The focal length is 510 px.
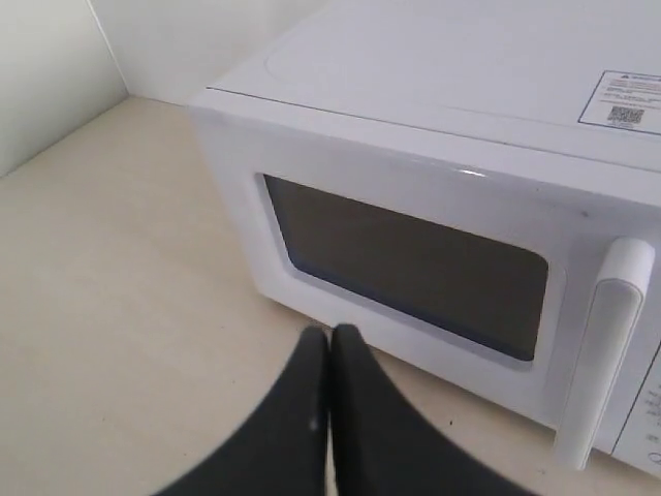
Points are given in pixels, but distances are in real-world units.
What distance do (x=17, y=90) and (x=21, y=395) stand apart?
560mm

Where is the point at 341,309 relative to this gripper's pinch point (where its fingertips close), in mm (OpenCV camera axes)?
(12, 46, 352)

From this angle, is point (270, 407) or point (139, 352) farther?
point (139, 352)

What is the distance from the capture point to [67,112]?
952 mm

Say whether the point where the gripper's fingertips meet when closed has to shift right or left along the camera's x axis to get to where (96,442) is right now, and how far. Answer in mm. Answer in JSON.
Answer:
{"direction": "left", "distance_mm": 216}

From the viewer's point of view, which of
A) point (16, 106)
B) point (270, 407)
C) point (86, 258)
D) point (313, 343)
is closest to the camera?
point (270, 407)

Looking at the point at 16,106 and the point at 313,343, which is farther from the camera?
the point at 16,106

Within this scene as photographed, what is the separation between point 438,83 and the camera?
0.345 m

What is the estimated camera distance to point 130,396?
51.2cm

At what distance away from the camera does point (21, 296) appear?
0.653 meters

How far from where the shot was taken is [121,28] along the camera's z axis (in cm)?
91.7

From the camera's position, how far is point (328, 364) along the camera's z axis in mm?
97

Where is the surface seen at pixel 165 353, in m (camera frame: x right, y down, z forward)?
(-0.174, 0.136, 0.546)

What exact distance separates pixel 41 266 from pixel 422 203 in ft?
1.942

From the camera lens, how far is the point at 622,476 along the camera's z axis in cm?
39.0

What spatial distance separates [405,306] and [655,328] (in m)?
0.179

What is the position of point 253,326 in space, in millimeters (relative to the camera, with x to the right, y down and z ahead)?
(-82, 109, 556)

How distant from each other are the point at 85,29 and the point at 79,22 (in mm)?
16

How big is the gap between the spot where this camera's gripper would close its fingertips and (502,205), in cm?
18.7

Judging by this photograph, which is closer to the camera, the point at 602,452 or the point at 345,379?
the point at 345,379

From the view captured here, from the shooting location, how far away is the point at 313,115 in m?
0.342

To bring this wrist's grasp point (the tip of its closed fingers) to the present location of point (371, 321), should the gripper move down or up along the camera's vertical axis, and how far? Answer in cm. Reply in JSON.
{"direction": "down", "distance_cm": 5.4}

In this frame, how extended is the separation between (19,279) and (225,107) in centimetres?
48.1

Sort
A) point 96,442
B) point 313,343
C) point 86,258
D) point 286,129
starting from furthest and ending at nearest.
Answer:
1. point 86,258
2. point 96,442
3. point 286,129
4. point 313,343

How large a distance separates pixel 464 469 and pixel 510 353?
334 mm

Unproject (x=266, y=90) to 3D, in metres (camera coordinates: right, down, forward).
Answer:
(-0.046, -0.101, 0.381)

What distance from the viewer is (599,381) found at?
0.281m
